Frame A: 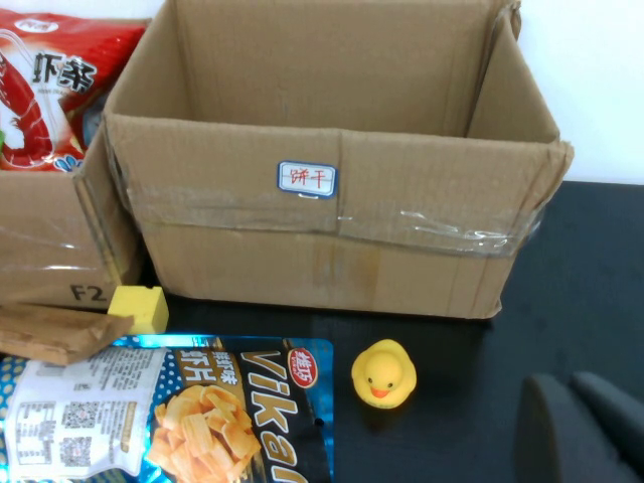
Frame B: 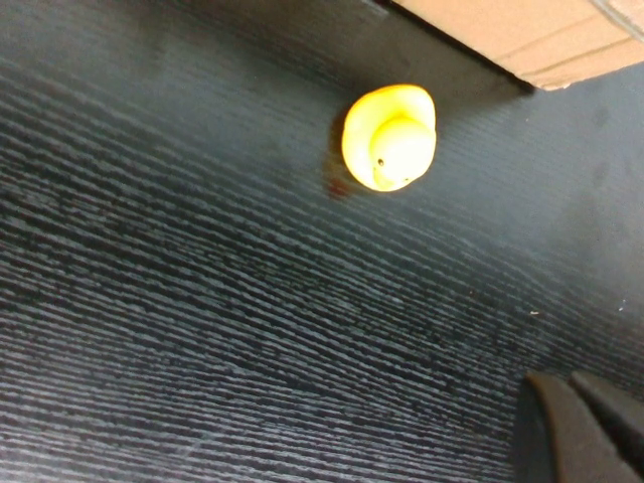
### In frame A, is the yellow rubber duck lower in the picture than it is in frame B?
yes

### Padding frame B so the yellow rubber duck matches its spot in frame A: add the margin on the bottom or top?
top

